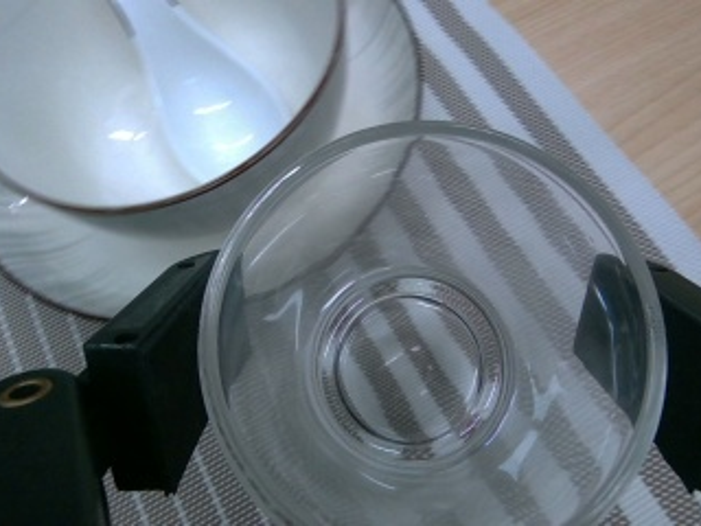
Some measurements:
Q1. dist the point at (x=535, y=104) to the point at (x=53, y=437)?
A: 12.2 cm
B: 33.3 cm
C: 20.2 cm
D: 7.4 cm
A1. C

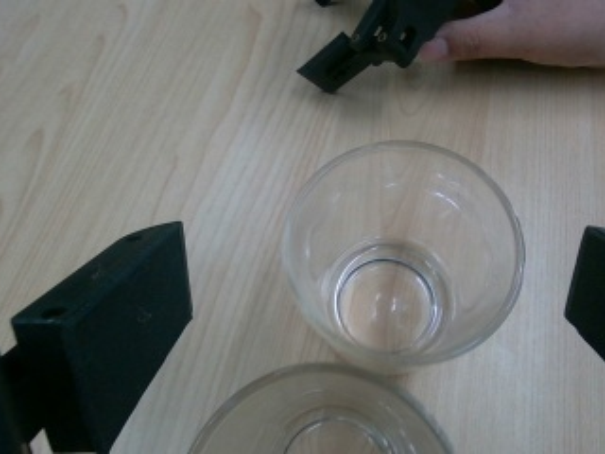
Q2. dist the point at (x=127, y=209) to the point at (x=263, y=356)?
A: 17.0 cm
B: 11.6 cm
A2. B

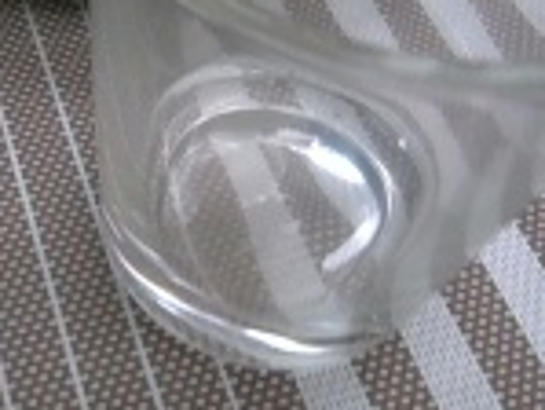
Q3. dist the point at (x=115, y=320) to the point at (x=484, y=280)?
A: 7.3 cm
B: 15.4 cm
C: 32.4 cm
A3. A

